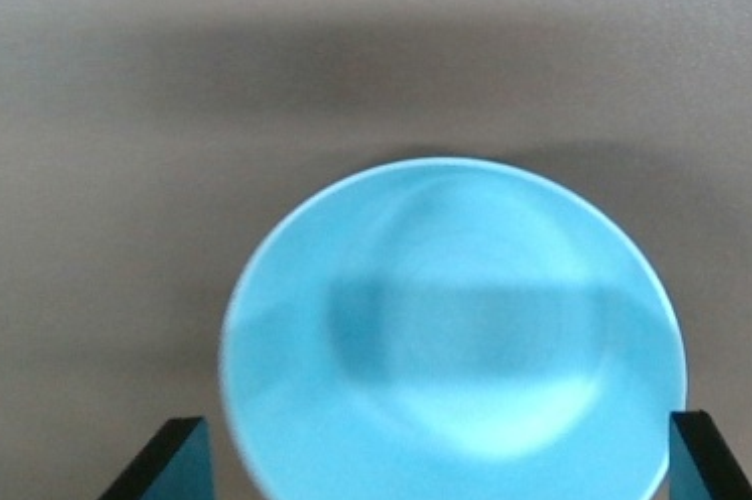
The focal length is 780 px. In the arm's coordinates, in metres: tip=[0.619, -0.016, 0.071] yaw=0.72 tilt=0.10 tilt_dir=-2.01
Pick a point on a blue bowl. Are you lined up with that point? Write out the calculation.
Blue bowl: pixel (454, 355)
Spot straight below the gripper: (476, 315)
Gap right in the picture ≈ -0.007 m
Gap up in the picture ≈ -0.013 m
Picture right, in the arm's axes = (cos(yaw), sin(yaw)) = (cos(0.72), sin(0.72)) = (0.752, 0.659)
Picture up, in the arm's axes = (-sin(yaw), cos(yaw)) = (-0.659, 0.752)
Move = gap right × picture right + gap up × picture up = -0.007 × (0.752, 0.659) + (-0.013) × (-0.659, 0.752) = (0.003, -0.014) m
Goal = tip + move = (0.619, -0.016) + (0.003, -0.014) = (0.622, -0.030) m
Length of the move = √(0.003² + (-0.014)²) = 0.014 m
Lined up (within 0.02 m)? 0.014 < 0.02, so yes
